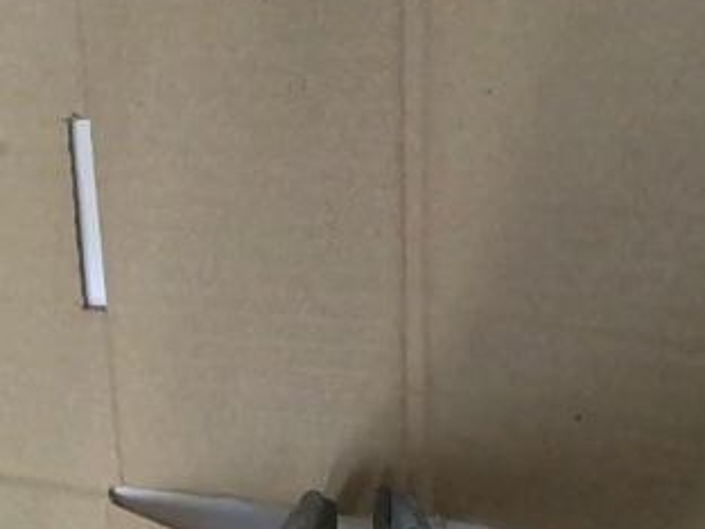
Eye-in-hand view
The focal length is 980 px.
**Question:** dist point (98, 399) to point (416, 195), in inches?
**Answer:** 2.6 in

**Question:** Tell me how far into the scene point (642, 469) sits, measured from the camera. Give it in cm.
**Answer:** 13.2 cm

